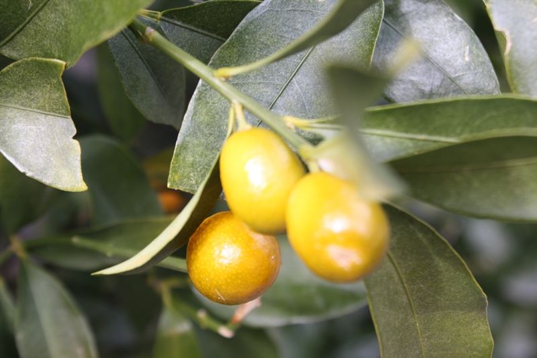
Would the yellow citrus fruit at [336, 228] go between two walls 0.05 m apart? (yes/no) Yes.
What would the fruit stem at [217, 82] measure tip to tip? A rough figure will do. 0.06 m.
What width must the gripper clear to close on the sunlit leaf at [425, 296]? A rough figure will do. 0.03 m.
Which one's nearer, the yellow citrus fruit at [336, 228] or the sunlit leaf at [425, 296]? The yellow citrus fruit.
